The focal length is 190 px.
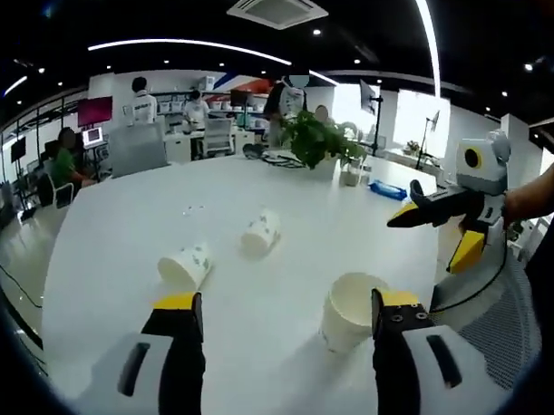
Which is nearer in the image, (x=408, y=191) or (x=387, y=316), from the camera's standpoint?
(x=387, y=316)

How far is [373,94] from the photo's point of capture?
1811 mm

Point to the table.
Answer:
(118,222)

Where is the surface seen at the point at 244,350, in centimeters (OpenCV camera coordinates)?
(-4.4, 18.2, 19.2)

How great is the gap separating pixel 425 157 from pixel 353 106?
3.26 m

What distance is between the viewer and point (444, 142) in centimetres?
341.1

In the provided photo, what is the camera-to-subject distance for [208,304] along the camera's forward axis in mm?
251

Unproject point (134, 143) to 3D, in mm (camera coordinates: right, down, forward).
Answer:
(-1090, -473, 1100)

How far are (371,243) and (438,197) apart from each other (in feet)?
0.83

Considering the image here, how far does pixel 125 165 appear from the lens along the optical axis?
3.499 feet

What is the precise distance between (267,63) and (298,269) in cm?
637.3

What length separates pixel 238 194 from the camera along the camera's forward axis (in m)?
0.63

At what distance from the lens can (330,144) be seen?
2.399 feet

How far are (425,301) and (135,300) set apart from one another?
1.670 ft

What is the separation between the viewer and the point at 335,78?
5.03 metres

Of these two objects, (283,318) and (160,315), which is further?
(283,318)

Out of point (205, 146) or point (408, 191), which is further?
point (205, 146)

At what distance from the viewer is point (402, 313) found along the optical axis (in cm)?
6.3
